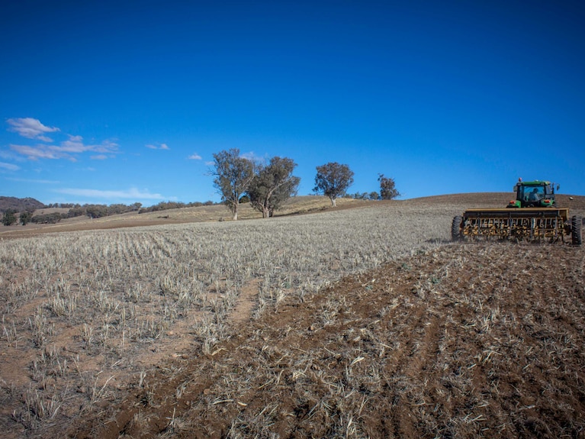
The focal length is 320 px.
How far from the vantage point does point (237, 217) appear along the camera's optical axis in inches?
2250

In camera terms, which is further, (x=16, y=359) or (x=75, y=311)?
(x=75, y=311)

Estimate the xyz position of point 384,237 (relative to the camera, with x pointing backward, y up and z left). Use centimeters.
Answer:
(-1674, -98, -485)

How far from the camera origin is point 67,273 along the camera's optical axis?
9.32 meters

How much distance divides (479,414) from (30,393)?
186 inches

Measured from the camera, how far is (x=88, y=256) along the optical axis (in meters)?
12.3

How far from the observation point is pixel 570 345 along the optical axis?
4.43 metres

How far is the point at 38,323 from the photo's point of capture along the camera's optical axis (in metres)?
5.34

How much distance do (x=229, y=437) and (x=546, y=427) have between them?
3.03 meters

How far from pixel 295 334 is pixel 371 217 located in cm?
3191

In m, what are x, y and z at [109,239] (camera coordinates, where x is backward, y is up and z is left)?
(-18.89, -1.17, 10.73)

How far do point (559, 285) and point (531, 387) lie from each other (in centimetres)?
484

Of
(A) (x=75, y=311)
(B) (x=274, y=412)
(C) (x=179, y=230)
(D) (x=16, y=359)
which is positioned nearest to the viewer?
(B) (x=274, y=412)

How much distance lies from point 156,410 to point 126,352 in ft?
5.07

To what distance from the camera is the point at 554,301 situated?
240 inches

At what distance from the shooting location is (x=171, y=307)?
20.7ft

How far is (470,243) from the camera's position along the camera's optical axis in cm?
1375

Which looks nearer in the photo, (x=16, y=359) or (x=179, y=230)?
(x=16, y=359)

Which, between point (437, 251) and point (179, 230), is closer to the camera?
point (437, 251)

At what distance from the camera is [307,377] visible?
3.85 meters

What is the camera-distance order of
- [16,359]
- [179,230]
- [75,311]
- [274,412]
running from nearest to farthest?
[274,412], [16,359], [75,311], [179,230]

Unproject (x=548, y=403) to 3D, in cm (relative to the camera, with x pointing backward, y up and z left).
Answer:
(-334, -196, -272)

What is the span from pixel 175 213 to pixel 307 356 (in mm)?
71283
